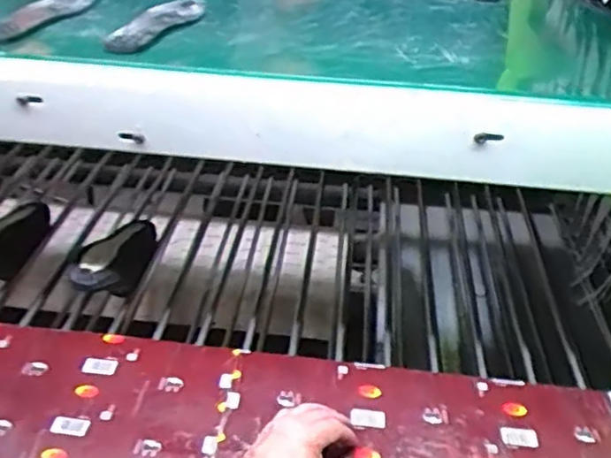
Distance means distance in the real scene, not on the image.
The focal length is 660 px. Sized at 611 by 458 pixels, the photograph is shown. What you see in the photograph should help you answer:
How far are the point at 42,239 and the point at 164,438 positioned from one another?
628 millimetres

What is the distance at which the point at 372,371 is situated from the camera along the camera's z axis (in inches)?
33.24

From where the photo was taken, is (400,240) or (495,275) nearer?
(495,275)

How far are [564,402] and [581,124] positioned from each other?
0.344m

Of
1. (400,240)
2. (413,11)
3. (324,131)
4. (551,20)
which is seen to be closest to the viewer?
(324,131)

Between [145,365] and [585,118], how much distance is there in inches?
23.33

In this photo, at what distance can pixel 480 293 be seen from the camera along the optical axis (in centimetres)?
144.1

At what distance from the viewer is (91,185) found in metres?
1.908

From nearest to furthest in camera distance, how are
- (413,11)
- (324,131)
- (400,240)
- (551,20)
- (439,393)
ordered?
(324,131) < (439,393) < (413,11) < (551,20) < (400,240)

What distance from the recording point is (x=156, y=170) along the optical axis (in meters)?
1.818

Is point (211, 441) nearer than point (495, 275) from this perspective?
Yes

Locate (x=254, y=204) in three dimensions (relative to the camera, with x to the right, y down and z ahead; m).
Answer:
(-0.140, -0.067, 1.794)

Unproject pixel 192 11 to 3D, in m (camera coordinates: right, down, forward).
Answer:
(-0.181, -0.346, 1.044)

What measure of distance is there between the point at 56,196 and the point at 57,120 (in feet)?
4.294

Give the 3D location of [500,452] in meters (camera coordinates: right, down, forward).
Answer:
(0.219, 0.251, 0.746)

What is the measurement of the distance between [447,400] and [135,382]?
0.384m

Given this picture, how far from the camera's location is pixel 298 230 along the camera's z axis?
5.827 feet

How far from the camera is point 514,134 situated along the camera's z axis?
0.707 m

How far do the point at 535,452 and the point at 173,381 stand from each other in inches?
17.07

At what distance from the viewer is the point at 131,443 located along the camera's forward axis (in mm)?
731

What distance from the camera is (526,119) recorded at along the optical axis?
702mm

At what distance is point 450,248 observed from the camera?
1.606 metres
